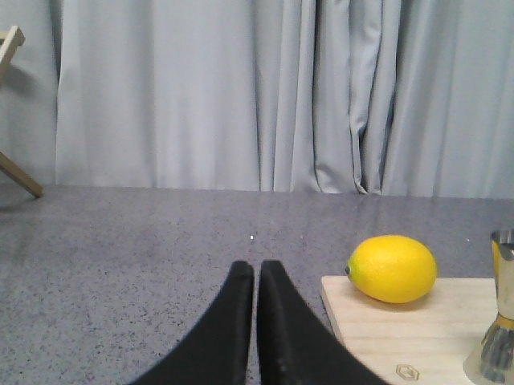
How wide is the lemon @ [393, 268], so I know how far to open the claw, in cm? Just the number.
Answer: 8
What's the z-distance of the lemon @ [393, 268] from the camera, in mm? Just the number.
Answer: 363
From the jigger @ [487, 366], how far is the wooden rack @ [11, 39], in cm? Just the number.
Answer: 69
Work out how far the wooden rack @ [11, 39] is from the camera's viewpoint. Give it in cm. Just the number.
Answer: 58
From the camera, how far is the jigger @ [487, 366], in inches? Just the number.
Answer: 12
